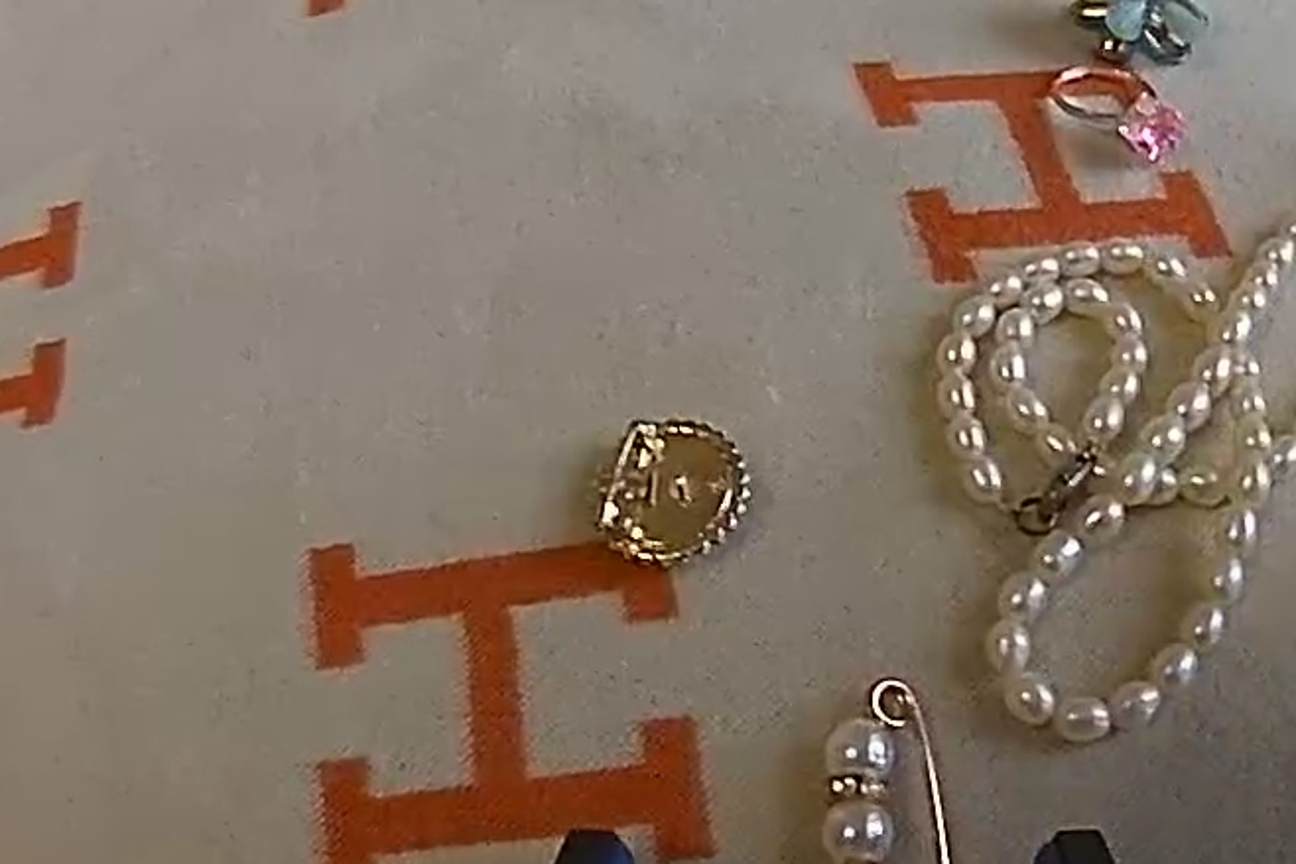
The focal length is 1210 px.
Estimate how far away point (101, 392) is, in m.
0.154
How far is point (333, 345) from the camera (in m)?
0.157
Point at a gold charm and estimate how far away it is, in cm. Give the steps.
Position in the image: (676, 485)
Edge pixels: (642, 562), (707, 425)
Size in the image = √((707 − 642)² + (562 − 425)²) = 152 px
True size ≈ 1.9 cm
Distance from the camera = focal length × true size ÷ size in the image = 1210 × 1.9 ÷ 152 = 15.1 cm
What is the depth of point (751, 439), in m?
0.152
